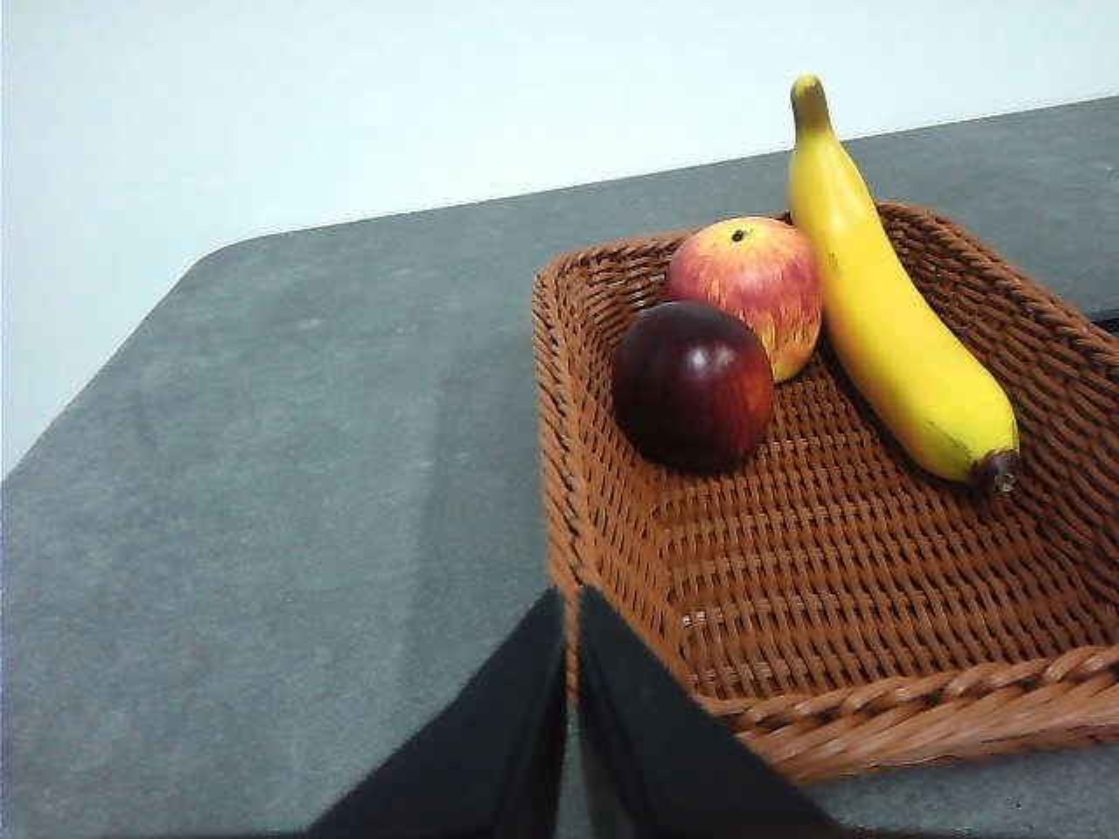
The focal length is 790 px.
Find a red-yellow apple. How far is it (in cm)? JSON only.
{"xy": [747, 266], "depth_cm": 32.9}
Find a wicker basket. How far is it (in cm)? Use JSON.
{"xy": [864, 612], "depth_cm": 25.7}
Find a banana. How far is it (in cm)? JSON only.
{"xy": [938, 401], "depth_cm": 28.4}
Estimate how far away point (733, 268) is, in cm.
33.0
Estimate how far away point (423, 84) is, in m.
0.650
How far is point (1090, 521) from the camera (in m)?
0.256
